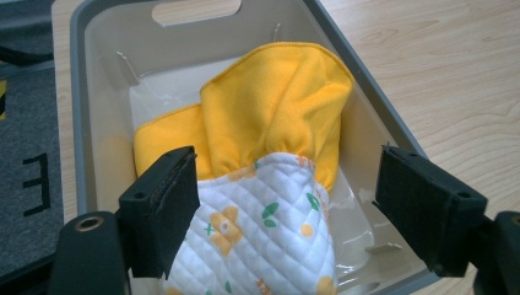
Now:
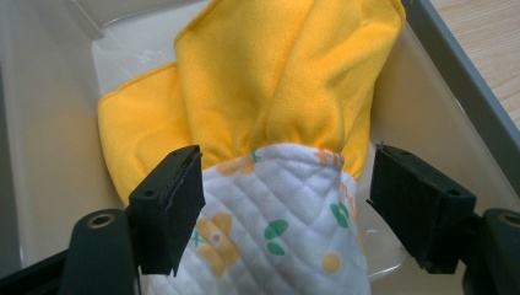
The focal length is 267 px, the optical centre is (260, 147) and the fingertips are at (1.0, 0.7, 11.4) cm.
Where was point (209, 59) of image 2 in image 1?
[225, 101]
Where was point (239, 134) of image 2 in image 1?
[245, 152]
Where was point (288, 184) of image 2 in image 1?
[279, 178]
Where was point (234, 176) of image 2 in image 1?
[241, 180]
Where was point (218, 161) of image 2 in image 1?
[229, 171]
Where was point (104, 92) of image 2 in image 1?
[141, 123]
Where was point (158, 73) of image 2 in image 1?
[185, 110]
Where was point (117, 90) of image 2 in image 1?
[152, 121]
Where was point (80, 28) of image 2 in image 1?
[124, 77]
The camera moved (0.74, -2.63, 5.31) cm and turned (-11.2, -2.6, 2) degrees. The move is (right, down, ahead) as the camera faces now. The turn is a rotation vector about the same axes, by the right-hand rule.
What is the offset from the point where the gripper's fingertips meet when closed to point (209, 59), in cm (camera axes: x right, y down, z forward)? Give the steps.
Match in image 1: (225, 101)
Lens distortion: small
Without the rotation = (225, 101) rotated by (11.2, 2.6, -2) degrees = (233, 46)
Parallax in x = 233 - 209 = 24 px
Pixels from centre = 233 - 260 = -27 px
Depth = (focal length * move right - pixels from centre * move ahead) / parallax = (267 * 0.74 - (-27) * 5.31) / 24 = (197.58 - (-143.37)) / 24 = 340.95 / 24 = 14.2 cm
Right of the camera = (x - centre x) * depth / focal length = (209 - 260) * 14.2 / 267 = -2.7 cm
Down from the camera = (y - centre y) * depth / focal length = (59 - 147) * 14.2 / 267 = -4.7 cm
Offset = (right, down, depth) - fingertips = (-2.7, -4.7, 14.2) - (1.0, 0.7, 11.4) = (-3.7, -5.4, 2.8) cm
Between the fingers? no
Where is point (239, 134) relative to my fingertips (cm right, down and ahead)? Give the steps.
Match in image 1: (245, 152)
Lens distortion: small
Without the rotation = (245, 152) rotated by (11.2, 2.6, -2) degrees = (256, 100)
Parallax in y = 100 - 134 = -34 px
Pixels from centre = 100 - 147 = -47 px
Depth = (focal length * move down - pixels from centre * move ahead) / parallax = (267 * (-2.63) - (-47) * 5.31) / (-34) = (-702.21 - (-249.57)) / (-34) = -452.64 / (-34) = 13.3 cm
Right of the camera = (x - centre x) * depth / focal length = (239 - 260) * 13.3 / 267 = -1.0 cm
Down from the camera = (y - centre y) * depth / focal length = (134 - 147) * 13.3 / 267 = -0.6 cm
Offset = (right, down, depth) - fingertips = (-1.0, -0.6, 13.3) - (1.0, 0.7, 11.4) = (-2.0, -1.3, 1.9) cm
Between the fingers? no
